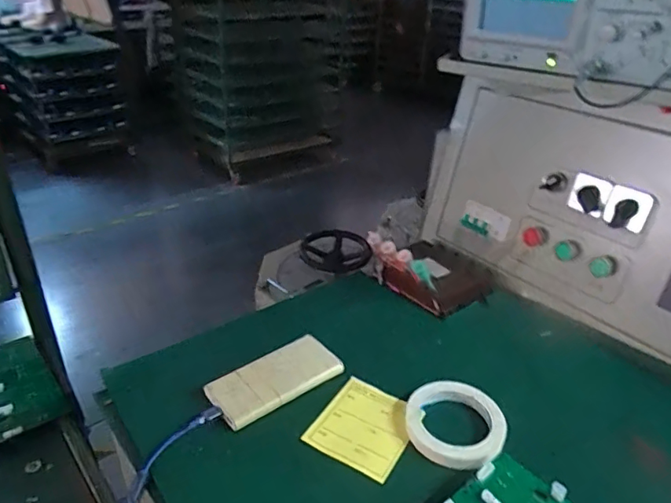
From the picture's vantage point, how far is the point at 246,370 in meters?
0.612

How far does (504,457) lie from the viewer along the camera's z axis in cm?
50.0

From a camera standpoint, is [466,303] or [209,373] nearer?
[209,373]

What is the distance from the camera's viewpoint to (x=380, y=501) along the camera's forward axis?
0.491m

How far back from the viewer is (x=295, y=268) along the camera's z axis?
1.190 meters

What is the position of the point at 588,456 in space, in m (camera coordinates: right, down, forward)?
(0.271, 0.219, 0.556)

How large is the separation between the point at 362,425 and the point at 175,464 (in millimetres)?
196

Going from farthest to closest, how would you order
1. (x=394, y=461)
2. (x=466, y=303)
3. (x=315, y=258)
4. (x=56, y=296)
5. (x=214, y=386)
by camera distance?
(x=56, y=296)
(x=315, y=258)
(x=466, y=303)
(x=214, y=386)
(x=394, y=461)

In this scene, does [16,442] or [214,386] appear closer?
[214,386]

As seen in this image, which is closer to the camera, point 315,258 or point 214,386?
point 214,386

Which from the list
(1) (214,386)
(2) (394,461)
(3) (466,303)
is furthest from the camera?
(3) (466,303)

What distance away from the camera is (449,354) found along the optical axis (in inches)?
26.38

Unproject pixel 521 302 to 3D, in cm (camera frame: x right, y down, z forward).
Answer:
(26.9, 7.3, 75.2)

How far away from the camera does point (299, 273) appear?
1185 mm

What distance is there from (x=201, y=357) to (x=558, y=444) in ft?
1.385

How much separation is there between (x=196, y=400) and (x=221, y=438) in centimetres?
6.8

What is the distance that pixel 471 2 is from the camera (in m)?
0.632

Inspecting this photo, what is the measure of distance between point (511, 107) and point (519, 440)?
477 mm

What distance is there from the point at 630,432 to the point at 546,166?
1.192 ft

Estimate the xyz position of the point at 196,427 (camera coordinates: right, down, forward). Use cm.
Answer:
(-14.8, 18.8, 55.3)

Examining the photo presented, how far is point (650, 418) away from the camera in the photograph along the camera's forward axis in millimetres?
585

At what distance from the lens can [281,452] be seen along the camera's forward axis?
0.539m

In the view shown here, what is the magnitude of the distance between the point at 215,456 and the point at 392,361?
0.769 feet
